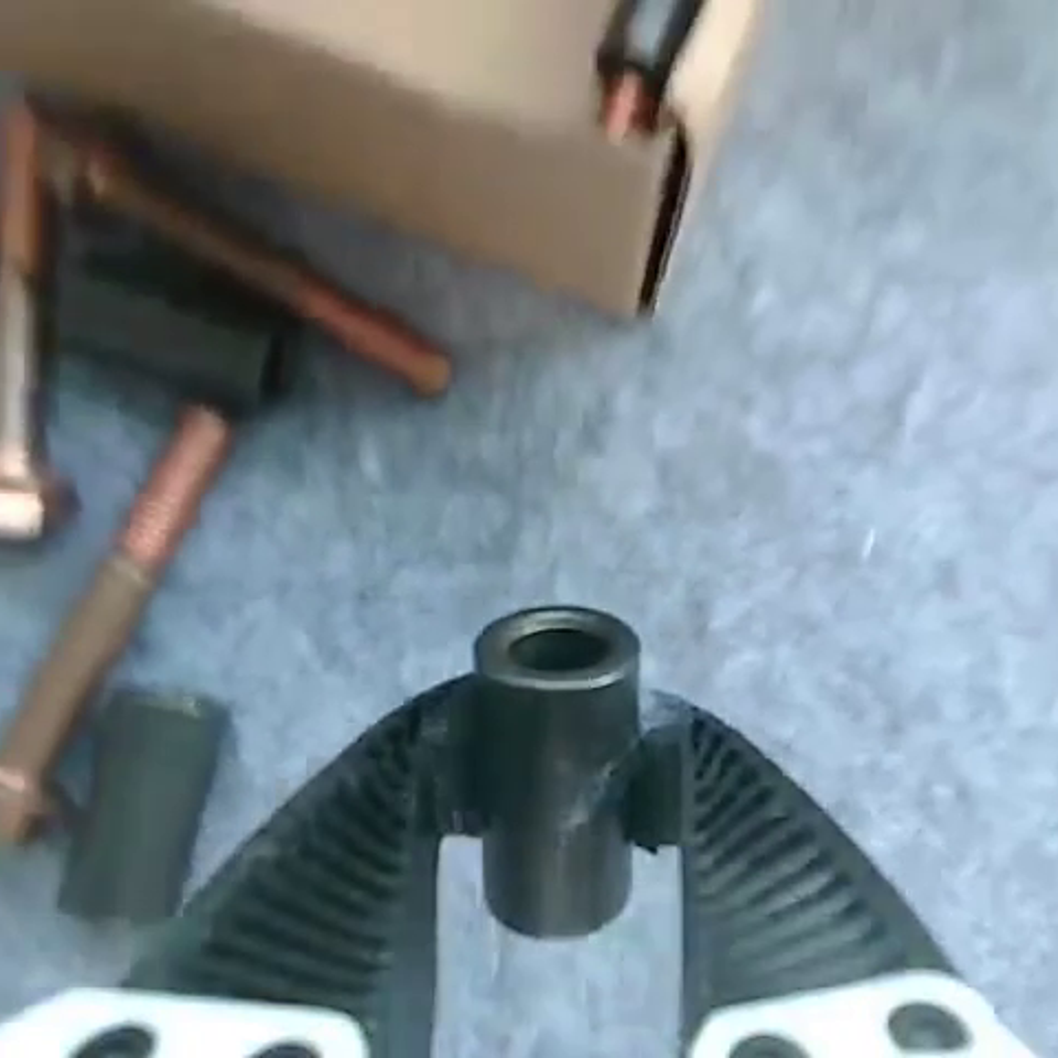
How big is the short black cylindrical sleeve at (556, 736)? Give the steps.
True size ~ 3.8 cm
Edges: (556, 609), (556, 935)
Apparent size = 935 - 609 = 326 px
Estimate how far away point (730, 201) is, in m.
0.175
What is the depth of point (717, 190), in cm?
17.5
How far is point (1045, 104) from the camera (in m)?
0.182
